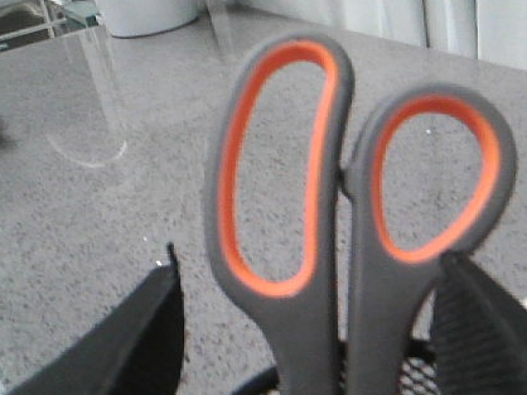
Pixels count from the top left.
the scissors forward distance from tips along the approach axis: 0.02 metres
